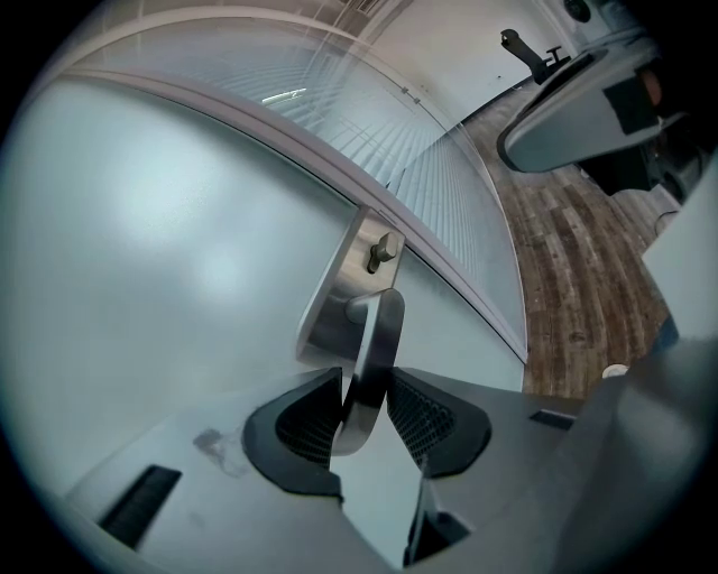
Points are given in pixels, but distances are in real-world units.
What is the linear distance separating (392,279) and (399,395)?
0.11 meters

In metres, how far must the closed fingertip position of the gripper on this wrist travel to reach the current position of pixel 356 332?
0.04

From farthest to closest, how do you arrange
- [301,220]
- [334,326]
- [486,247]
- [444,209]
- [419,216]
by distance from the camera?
[486,247]
[444,209]
[419,216]
[301,220]
[334,326]

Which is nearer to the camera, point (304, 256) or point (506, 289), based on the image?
point (304, 256)

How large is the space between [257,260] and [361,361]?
127 millimetres

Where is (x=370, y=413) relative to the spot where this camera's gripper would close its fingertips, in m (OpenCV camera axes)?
(-0.003, 0.026, -0.021)

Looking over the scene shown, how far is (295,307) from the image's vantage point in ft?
0.50

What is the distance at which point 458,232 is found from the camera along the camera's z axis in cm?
39.8

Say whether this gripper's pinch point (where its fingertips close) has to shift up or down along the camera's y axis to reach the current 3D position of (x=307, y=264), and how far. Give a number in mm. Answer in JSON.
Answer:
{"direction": "up", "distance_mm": 74}

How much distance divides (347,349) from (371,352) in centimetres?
5.3

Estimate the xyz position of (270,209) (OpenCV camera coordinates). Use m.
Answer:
(-0.096, -0.079, 0.157)

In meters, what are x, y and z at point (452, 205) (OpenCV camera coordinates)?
(0.259, -0.227, 0.429)

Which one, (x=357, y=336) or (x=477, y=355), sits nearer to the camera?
(x=357, y=336)

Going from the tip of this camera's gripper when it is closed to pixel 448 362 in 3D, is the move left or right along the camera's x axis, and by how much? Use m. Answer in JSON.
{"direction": "right", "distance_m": 0.143}

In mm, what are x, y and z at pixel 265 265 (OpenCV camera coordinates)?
(-90, -18, 145)

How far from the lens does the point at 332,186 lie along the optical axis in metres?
0.19

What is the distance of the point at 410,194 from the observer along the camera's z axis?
12.09 inches

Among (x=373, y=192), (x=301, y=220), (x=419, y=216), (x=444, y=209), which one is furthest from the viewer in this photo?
(x=444, y=209)

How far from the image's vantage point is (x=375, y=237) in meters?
0.19

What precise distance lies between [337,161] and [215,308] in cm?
21.4

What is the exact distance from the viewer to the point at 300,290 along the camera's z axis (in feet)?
0.52

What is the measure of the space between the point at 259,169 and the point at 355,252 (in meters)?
0.15

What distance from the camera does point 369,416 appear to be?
0.291 ft

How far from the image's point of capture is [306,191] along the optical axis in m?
0.18

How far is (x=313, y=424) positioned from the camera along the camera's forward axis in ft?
0.22

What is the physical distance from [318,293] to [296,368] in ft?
0.24

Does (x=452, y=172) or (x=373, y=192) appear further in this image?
(x=452, y=172)
